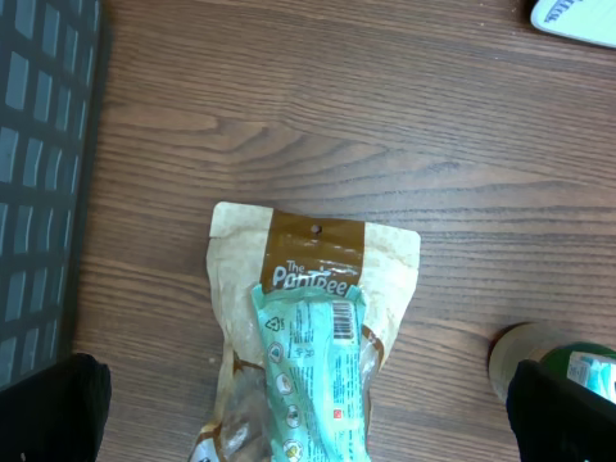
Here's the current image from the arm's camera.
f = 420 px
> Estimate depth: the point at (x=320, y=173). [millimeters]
Depth: 316 millimeters.
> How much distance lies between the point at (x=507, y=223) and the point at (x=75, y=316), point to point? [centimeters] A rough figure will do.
It's about 33 centimeters.
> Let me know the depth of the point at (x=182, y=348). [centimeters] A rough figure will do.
It's 31 centimeters away.
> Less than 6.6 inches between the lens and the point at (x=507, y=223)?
No
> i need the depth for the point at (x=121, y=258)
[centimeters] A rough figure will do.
Somewhere near 32 centimeters.
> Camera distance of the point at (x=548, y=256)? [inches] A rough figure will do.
Depth: 12 inches.
